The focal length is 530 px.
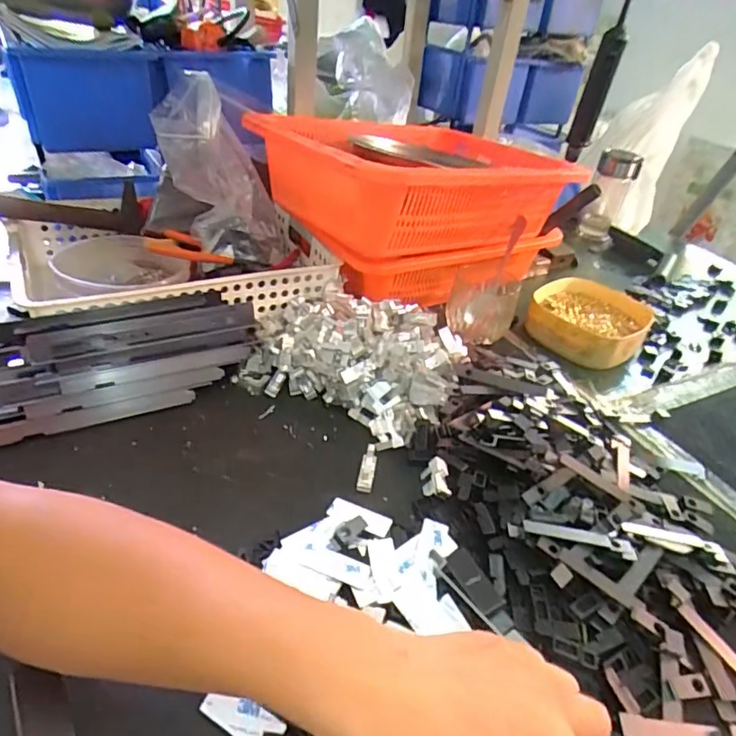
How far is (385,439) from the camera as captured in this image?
50.1cm

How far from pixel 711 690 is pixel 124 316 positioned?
1.812ft

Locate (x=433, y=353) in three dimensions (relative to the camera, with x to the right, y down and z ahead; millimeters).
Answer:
(67, -15, 542)

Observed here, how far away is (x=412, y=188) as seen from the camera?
0.522m

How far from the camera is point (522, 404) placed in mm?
512

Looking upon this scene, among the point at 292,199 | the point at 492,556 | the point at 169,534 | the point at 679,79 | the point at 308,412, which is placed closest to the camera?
the point at 169,534

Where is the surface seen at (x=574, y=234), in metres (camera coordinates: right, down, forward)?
(0.404, -0.261, 1.034)

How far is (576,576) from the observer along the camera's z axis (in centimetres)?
38.9

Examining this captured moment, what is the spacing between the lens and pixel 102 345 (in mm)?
491

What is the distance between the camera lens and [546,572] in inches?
15.29

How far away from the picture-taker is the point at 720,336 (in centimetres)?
75.1

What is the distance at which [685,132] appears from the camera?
7.558 ft

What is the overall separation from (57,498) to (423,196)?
1.378 ft

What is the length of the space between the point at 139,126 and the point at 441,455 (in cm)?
52.2

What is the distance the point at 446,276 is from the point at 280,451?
1.076ft

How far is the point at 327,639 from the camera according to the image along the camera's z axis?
248mm

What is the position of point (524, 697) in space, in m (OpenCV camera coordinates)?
(0.075, 0.157, 0.251)

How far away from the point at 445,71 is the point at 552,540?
3.045 feet

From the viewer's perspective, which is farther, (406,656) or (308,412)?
(308,412)

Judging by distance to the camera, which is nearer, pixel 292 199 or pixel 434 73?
pixel 292 199

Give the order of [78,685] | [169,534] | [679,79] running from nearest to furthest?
[169,534] < [78,685] < [679,79]

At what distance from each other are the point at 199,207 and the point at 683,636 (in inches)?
25.35
